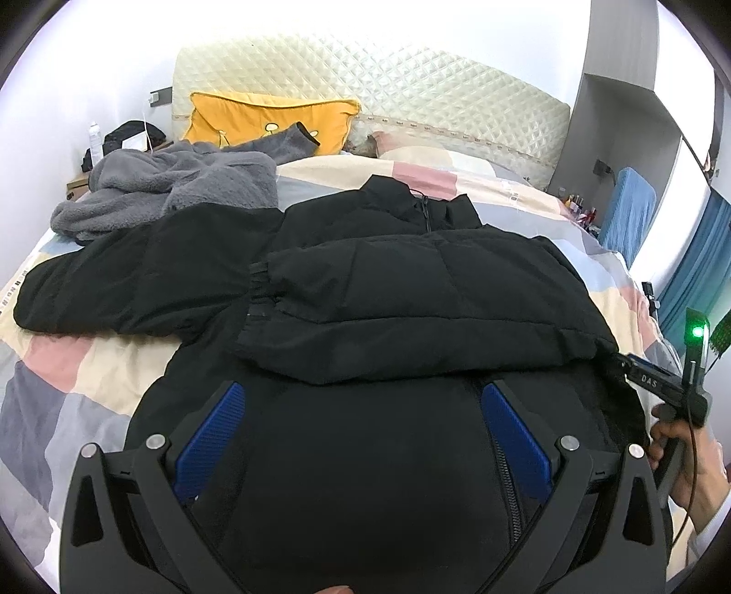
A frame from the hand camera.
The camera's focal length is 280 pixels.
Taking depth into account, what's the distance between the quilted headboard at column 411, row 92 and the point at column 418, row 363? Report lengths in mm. 1057 mm
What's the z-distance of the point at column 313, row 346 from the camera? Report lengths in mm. 216 mm
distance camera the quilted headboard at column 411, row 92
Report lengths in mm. 838 mm
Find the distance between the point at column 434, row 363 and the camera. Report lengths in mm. 213 mm
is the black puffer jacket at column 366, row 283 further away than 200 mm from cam Yes
